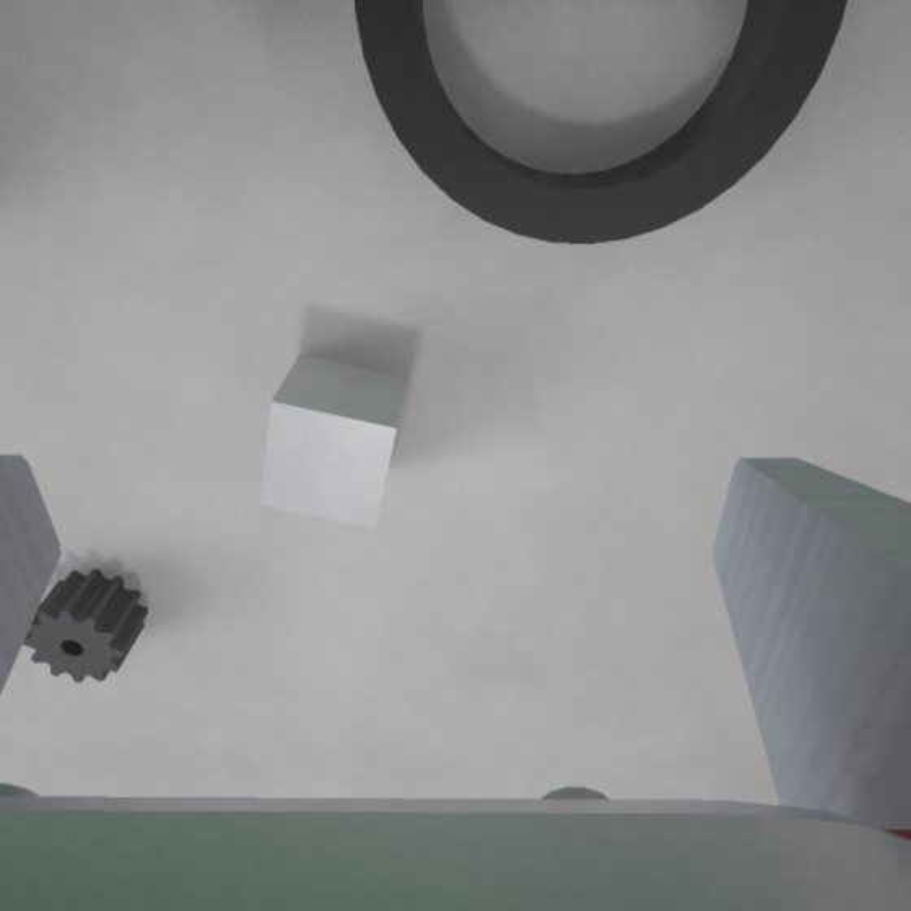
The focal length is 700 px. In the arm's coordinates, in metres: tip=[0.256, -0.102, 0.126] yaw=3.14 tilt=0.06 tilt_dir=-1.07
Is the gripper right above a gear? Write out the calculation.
Gear: at (87, 625)
Where the gripper would land: (434, 272)
Error right in the picture: about -0.119 m
Error up in the picture: about -0.115 m
Picture right, in the arm's axes = (cos(yaw), sin(yaw)) = (cos(3.14), sin(3.14)) = (-1.000, 0.002)
Picture up, in the arm's axes = (-sin(yaw), cos(yaw)) = (-0.002, -1.000)
Move = error right * picture right + error up * picture up = -0.119 * (-1.000, 0.002) + (-0.115) * (-0.002, -1.000) = (0.119, 0.115) m
New position = tip + move = (0.256, -0.102) + (0.119, 0.115) = (0.375, 0.013) m
Distance to move = sqrt(0.119^2 + 0.115^2) = 0.165 m
Lined up (within 0.02 m)? 0.165 >= 0.02, so no
